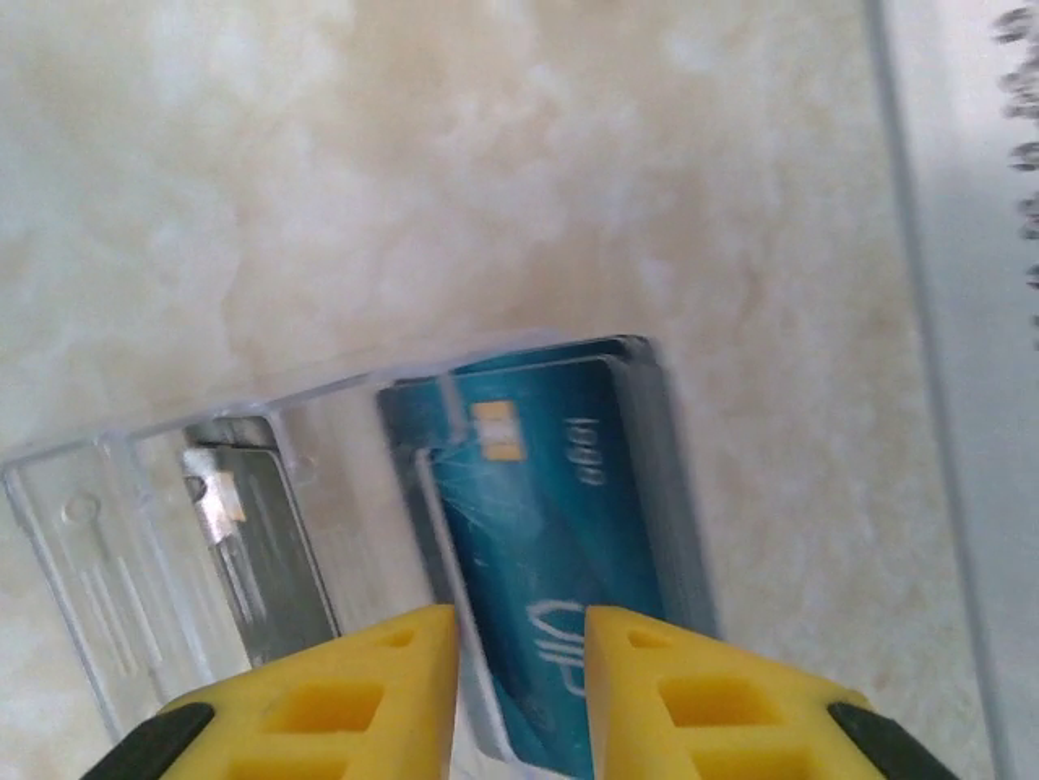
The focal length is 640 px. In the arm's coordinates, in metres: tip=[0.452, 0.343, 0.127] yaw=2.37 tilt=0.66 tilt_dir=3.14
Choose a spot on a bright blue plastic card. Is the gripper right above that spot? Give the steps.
Bright blue plastic card: pixel (551, 553)
Going straight down, the gripper lands at: (427, 572)
Gap right in the picture ~ 0.014 m
Gap up in the picture ~ 0.007 m
Picture right, in the arm's axes = (cos(yaw), sin(yaw)) = (cos(2.37), sin(2.37)) = (-0.717, 0.697)
Picture up, in the arm's axes = (-sin(yaw), cos(yaw)) = (-0.697, -0.717)
Move = gap right * picture right + gap up * picture up = 0.014 * (-0.717, 0.697) + 0.007 * (-0.697, -0.717) = (-0.015, 0.005) m
New position = tip + move = (0.452, 0.343) + (-0.015, 0.005) = (0.437, 0.348) m
Length of the move = sqrt((-0.015)**2 + 0.005**2) = 0.016 m
Lined up (within 0.02 m)? 0.016 < 0.02, so yes
